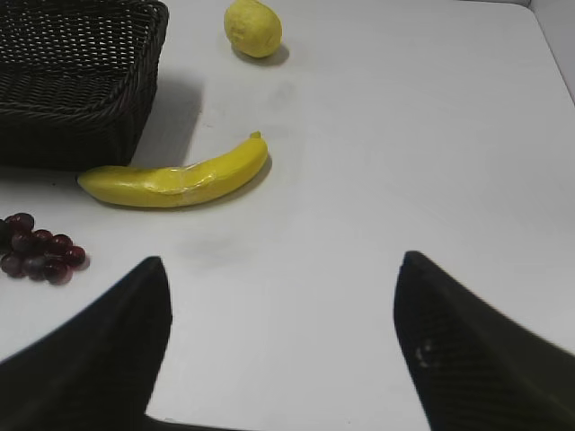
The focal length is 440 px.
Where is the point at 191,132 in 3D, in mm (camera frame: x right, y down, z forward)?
(-103, -70, 465)

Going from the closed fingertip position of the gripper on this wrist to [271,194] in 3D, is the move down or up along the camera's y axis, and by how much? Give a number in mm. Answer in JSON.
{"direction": "up", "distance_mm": 30}

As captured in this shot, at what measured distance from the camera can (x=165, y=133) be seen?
46.5 cm

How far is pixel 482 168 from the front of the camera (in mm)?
421

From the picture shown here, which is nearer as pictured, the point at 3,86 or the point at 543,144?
the point at 543,144

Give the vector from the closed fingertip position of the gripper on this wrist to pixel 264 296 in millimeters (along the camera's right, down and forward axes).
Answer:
(-19, 52, 230)

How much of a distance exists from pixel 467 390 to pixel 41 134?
386mm

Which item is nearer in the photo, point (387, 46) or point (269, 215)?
point (269, 215)

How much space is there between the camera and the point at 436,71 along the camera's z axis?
1.706 feet

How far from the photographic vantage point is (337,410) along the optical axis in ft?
0.99

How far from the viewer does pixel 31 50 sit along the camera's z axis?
504 millimetres

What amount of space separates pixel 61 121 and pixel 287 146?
203mm

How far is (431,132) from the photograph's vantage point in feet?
1.49

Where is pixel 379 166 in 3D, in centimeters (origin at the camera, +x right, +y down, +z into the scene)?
(8.7, -3.2, 42.7)

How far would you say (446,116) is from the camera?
1.540 feet

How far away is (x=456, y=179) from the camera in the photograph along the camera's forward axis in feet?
1.36

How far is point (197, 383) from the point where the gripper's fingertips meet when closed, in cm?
23.1

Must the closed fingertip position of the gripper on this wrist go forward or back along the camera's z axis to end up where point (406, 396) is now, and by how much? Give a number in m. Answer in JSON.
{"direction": "forward", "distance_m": 0.184}

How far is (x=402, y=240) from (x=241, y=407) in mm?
182

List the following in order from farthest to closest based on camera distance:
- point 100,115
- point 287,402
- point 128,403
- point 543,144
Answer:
point 543,144, point 100,115, point 287,402, point 128,403

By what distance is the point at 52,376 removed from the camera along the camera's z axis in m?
0.07

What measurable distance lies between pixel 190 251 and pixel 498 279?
25.2 centimetres

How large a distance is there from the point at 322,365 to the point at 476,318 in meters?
0.25

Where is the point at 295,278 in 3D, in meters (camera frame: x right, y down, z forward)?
(0.005, 0.065, 0.359)

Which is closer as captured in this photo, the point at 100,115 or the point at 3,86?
the point at 100,115

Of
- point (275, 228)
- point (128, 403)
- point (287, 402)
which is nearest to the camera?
point (128, 403)

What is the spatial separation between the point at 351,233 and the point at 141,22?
308 millimetres
